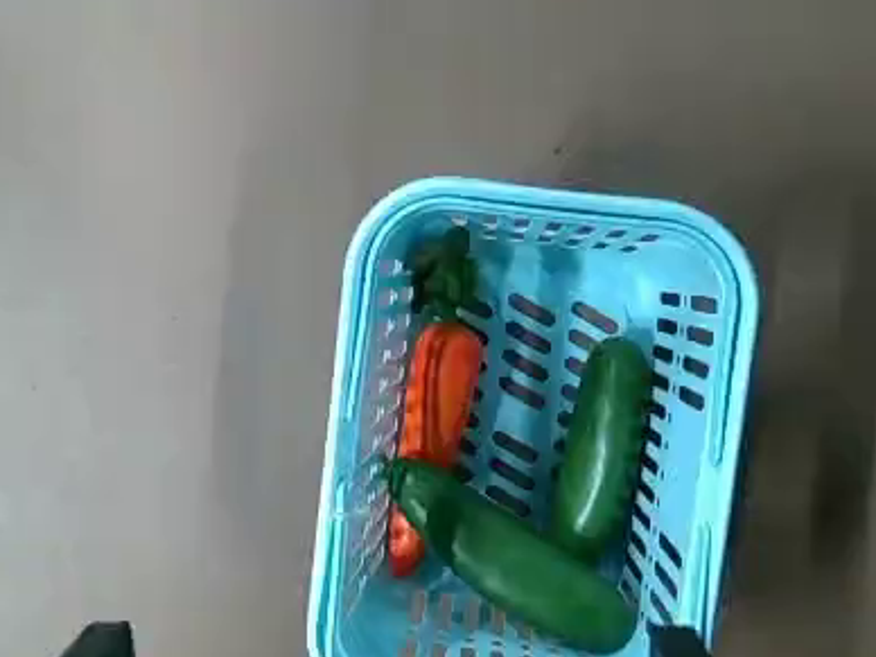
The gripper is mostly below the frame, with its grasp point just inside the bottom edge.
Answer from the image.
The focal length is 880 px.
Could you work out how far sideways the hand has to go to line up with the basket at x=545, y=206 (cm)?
I'd say 5.5 centimetres to the right.
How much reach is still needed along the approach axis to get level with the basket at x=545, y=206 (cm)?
Estimated 27.1 centimetres.
